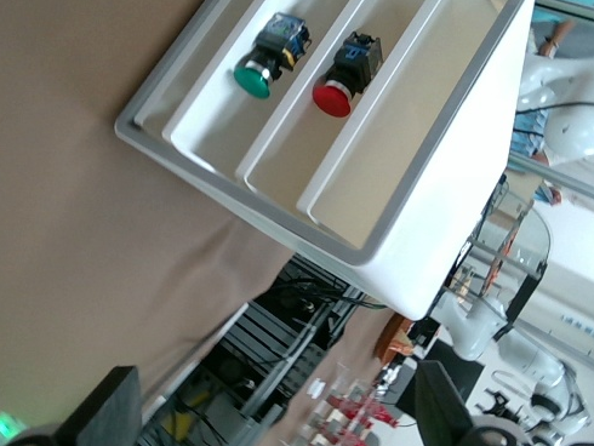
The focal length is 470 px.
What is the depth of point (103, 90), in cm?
43.1
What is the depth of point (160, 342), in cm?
69.1
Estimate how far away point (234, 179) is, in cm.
41.7
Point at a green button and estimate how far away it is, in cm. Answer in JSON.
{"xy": [251, 81], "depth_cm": 42.4}
